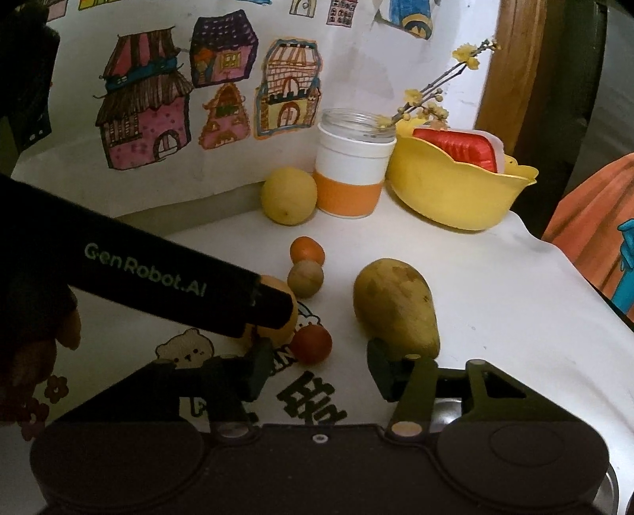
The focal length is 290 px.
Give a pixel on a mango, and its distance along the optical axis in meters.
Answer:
(396,307), 0.171 meters

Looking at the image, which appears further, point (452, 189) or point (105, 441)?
point (452, 189)

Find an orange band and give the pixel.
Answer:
(348,196)

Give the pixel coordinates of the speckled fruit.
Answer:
[283, 335]

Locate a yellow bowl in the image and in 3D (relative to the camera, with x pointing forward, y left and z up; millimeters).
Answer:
(456, 190), at (281, -144, 87)

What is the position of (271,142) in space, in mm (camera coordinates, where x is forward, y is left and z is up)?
(271, 47, 129)

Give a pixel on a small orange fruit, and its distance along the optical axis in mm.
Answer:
(307, 250), 234 mm

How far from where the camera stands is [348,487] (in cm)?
4.0

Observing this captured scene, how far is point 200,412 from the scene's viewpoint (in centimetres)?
14.4

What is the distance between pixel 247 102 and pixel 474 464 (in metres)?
0.28

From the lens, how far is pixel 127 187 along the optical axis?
0.653ft

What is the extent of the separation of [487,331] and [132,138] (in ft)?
1.08

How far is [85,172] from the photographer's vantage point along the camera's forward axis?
16.8 cm

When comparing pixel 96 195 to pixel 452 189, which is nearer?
pixel 96 195

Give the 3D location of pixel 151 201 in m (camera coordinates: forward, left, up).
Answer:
(0.219, 0.143, 0.061)

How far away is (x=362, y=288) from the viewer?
0.612 feet

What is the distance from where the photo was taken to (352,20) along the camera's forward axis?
232 mm

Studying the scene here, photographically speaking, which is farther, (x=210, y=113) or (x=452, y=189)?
(x=452, y=189)

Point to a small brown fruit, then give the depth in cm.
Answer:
(305, 279), 21.2 cm

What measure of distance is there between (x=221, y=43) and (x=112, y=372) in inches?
9.87

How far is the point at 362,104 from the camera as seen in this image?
1.052 feet

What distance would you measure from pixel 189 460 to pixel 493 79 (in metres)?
0.54

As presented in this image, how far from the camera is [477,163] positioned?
27.6 centimetres
